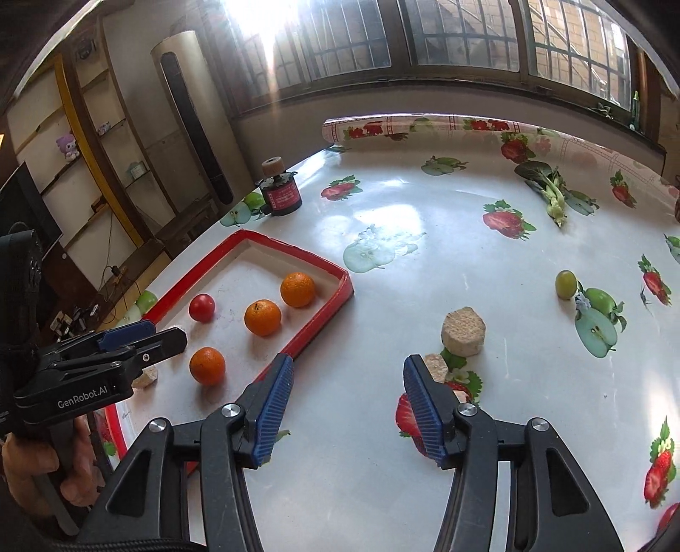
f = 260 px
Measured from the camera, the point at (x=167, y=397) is 215 mm away.
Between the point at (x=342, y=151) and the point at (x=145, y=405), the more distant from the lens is the point at (x=342, y=151).
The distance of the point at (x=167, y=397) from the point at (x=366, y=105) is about 1487 mm.
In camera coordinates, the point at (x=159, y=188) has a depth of 1488 mm.
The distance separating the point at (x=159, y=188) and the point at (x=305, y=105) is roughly 1237 mm.
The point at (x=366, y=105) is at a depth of 1147 mm.
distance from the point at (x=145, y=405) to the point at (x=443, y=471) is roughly 301 mm
